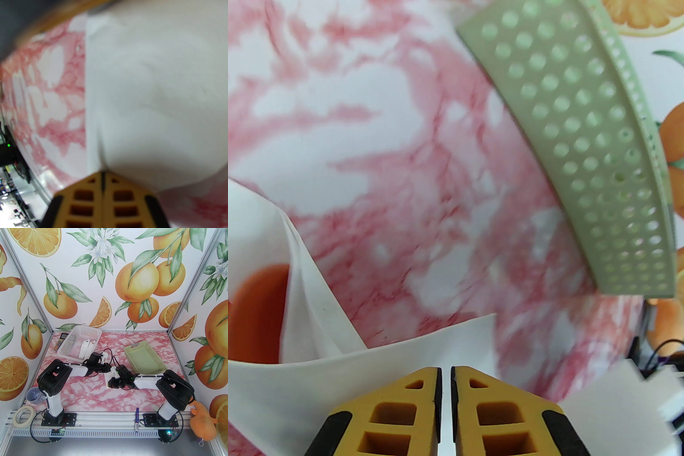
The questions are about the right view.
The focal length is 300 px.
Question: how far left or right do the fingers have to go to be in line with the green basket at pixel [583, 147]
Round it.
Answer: right 0.10 metres

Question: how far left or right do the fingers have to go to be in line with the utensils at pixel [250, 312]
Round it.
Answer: left 0.05 metres

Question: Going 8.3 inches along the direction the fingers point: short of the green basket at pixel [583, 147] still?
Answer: no

